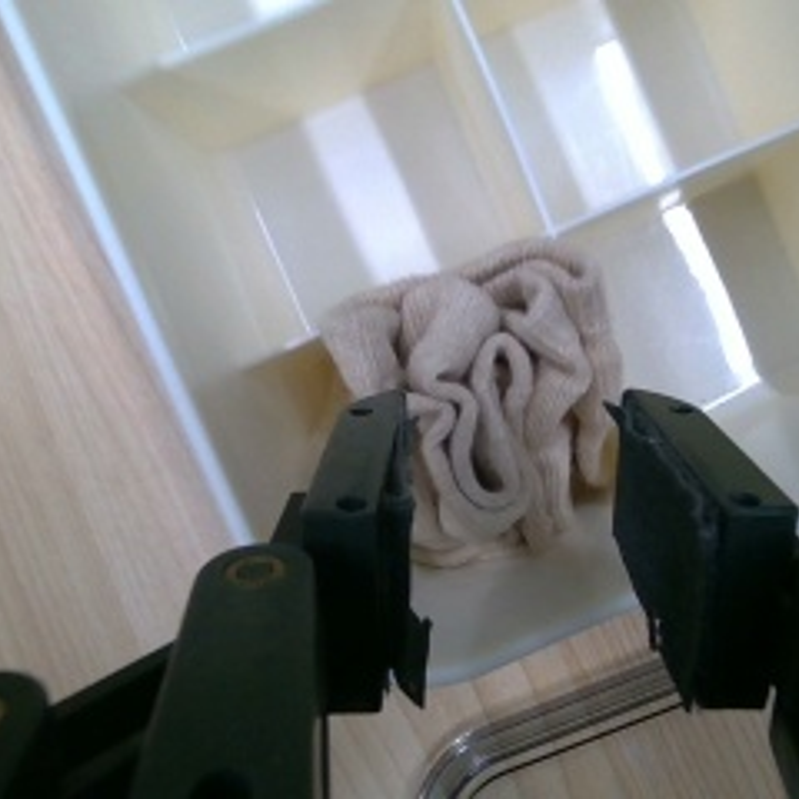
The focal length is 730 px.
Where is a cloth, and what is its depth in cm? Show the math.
Location: (484, 337)
Endpoints: (450, 275), (538, 548)
Span in the image = sqrt((538 - 450)^2 + (548 - 275)^2) = 287 px
True span ≈ 5.1 cm
Distance = focal length * true span / span in the image = 730 * 5.1 / 287 = 13.0 cm
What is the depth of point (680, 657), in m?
0.077
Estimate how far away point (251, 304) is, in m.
0.159
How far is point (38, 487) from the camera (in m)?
0.186
